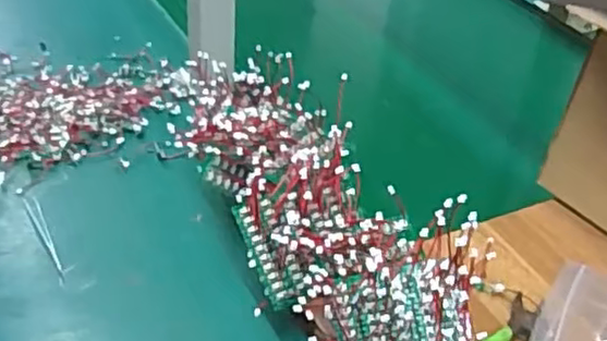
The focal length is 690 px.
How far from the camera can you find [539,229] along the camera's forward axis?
0.599 meters

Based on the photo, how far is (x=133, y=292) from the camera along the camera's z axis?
54.9 cm

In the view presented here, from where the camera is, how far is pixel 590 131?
583 millimetres

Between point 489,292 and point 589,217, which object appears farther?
point 589,217

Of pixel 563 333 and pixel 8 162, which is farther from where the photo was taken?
pixel 8 162

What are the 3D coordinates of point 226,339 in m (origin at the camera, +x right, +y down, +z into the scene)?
(-0.058, 0.127, 0.512)

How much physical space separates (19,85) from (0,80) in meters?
0.028

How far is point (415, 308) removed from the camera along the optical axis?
44.6 centimetres

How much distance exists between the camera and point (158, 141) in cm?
69.1

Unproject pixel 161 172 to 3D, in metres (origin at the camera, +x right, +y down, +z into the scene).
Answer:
(-0.138, 0.002, 0.670)

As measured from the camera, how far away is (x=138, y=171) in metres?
0.668

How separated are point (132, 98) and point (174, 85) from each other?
0.178ft

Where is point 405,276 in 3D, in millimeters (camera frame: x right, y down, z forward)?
(66, 68, 446)

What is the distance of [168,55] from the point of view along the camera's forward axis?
82.3cm

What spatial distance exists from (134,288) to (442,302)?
25.1cm

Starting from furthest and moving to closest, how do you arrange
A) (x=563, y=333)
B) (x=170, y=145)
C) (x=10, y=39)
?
1. (x=10, y=39)
2. (x=170, y=145)
3. (x=563, y=333)

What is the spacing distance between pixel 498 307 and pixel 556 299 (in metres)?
0.042

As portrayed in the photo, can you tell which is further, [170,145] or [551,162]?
[170,145]

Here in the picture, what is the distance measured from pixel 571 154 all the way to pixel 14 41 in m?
0.648

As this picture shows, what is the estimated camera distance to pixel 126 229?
0.611 metres

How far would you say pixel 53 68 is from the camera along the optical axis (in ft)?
2.640

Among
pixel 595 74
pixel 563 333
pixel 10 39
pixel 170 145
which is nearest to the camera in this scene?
pixel 563 333

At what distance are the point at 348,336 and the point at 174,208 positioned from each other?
9.82 inches
